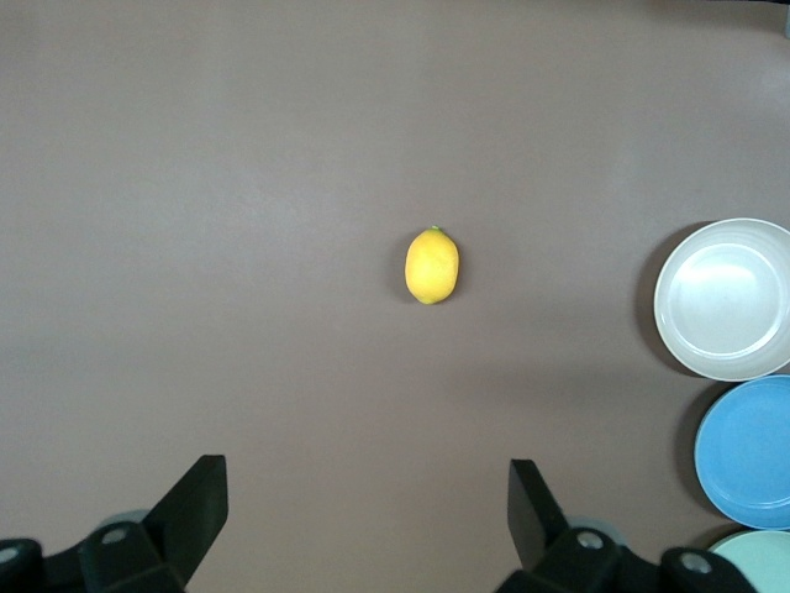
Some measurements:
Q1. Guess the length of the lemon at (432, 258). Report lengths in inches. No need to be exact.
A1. ~4 in

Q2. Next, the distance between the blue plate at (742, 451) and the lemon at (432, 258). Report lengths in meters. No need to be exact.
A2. ~0.47 m

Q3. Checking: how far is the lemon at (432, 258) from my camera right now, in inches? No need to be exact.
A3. ~22 in

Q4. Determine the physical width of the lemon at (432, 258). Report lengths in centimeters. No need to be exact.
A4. ~6 cm

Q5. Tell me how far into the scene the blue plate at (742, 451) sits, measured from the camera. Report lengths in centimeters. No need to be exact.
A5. ~61 cm

